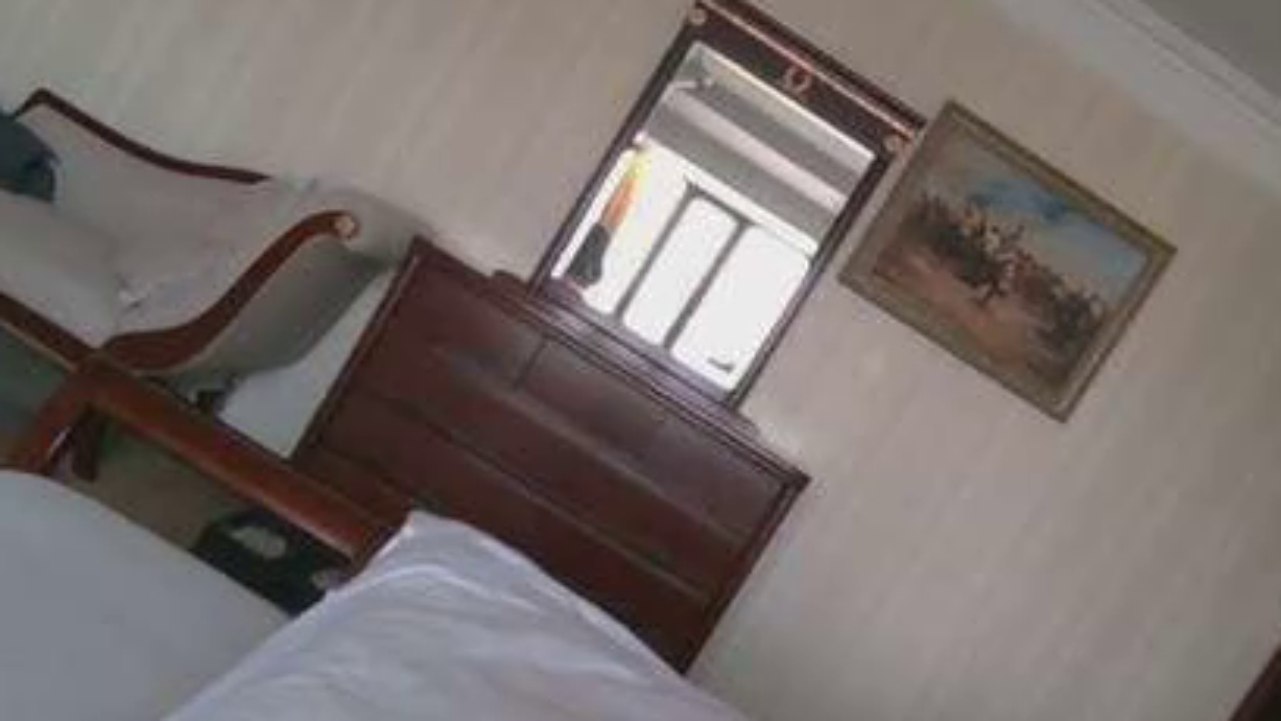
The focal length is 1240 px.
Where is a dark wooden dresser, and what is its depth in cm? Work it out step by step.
Position in the image: (483, 409)
Edge pixels: (359, 346), (747, 569)
Size in pixels = √((747 − 359)² + (569 − 346)²) = 448 px
Actual size ≈ 111.3 cm
Distance = focal length × actual size / size in pixels = 1240 × 111.3 / 448 = 308.1 cm
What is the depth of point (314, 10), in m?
3.370
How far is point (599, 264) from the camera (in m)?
3.453
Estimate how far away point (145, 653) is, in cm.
127.6
